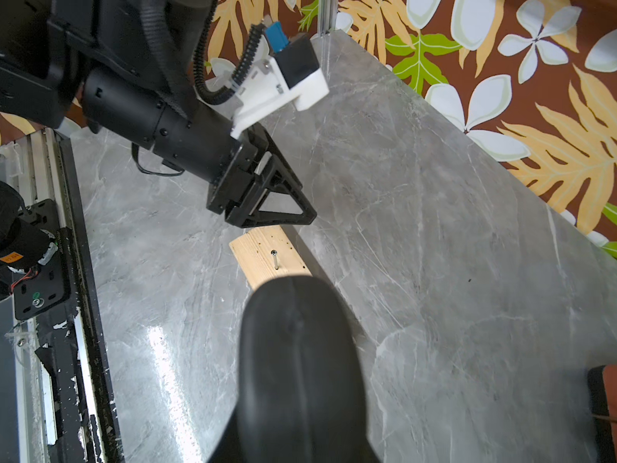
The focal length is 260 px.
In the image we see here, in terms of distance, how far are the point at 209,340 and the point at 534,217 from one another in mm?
543

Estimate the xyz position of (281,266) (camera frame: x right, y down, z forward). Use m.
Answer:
(-0.039, 0.046, 0.364)

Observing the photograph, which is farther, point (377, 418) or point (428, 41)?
point (428, 41)

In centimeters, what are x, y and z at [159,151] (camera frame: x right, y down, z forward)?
(-12.4, -6.2, 20.7)

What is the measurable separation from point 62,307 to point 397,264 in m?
0.513

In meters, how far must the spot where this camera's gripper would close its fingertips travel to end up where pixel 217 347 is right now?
0.300

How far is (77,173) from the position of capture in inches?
18.95

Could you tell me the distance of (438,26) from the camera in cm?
50.9

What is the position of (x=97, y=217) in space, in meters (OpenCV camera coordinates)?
(-0.379, -0.024, 0.439)

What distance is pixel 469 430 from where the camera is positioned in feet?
1.053

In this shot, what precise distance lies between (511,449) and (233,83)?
0.465 meters

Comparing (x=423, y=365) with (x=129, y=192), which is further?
(x=129, y=192)

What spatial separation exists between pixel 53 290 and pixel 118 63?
38.9 cm

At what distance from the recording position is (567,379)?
34.9 centimetres

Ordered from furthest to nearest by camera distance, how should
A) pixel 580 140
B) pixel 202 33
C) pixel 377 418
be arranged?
1. pixel 580 140
2. pixel 377 418
3. pixel 202 33

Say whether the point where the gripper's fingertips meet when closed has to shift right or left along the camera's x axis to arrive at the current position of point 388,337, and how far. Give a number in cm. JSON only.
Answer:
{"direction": "right", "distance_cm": 11.5}

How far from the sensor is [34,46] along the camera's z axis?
0.150 m

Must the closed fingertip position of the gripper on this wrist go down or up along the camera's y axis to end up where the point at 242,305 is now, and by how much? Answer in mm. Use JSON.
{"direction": "down", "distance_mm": 50}

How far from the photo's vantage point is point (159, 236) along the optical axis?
1.393ft

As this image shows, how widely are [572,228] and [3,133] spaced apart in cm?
108.5

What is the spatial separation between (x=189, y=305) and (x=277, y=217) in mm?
227

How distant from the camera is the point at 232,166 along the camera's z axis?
7.95 inches

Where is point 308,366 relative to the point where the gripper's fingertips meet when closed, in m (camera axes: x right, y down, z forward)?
(0.006, -0.028, -0.048)

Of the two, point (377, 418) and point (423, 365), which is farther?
point (423, 365)

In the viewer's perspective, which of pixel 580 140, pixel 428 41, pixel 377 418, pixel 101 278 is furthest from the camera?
pixel 428 41

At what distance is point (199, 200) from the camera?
459 millimetres

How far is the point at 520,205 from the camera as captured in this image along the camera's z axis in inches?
18.28
